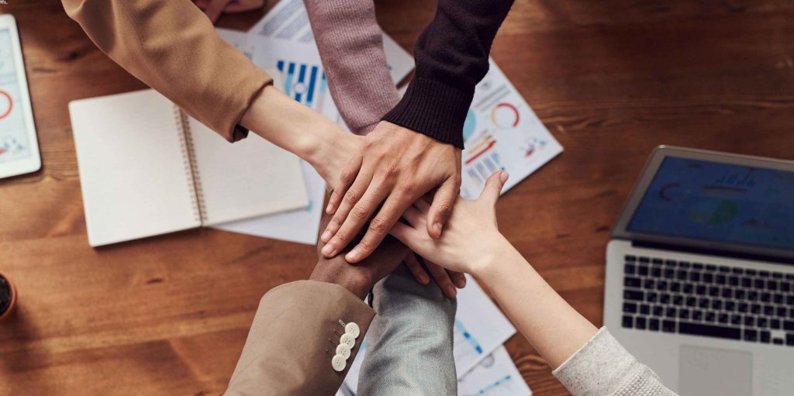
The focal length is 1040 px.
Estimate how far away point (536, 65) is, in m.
1.708
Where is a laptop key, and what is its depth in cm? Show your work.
Position in the image: (709, 330)
Edge pixels: (678, 327), (740, 334)
Span in the image = sqrt((740 - 678)**2 + (334 - 327)**2) = 62 px
Real span ~ 9.5 cm
Distance from the camera = focal length * real span / span in the image = 1040 * 9.5 / 62 = 159.4 cm
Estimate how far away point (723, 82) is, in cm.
171.1
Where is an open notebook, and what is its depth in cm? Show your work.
Position in the image: (171, 170)
Edge pixels: (78, 156), (305, 192)
Span in the image = sqrt((305 - 78)**2 + (192 - 156)**2) = 230 px
Real span ~ 35.8 cm
Distance from the camera = focal length * real span / span in the image = 1040 * 35.8 / 230 = 161.9 cm
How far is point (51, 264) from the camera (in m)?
1.602
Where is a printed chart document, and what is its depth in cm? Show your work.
Position in the image: (502, 136)
Edge pixels: (495, 63), (502, 193)
Span in the image = sqrt((502 - 495)**2 + (193 - 63)**2) = 130 px
Real span ~ 21.1 cm
Distance from the camera = focal length * real span / span in the image = 1040 * 21.1 / 130 = 168.8 cm
